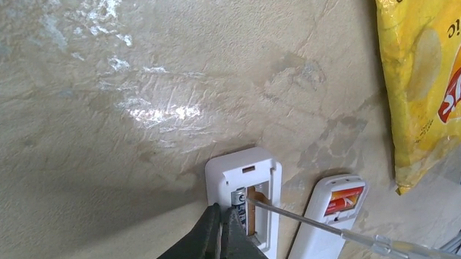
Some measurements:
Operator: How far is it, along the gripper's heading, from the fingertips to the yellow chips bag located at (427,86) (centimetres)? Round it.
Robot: 10 cm
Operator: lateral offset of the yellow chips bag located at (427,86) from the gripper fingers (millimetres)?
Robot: Right 145 mm
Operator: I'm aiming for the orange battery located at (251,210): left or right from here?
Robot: Right
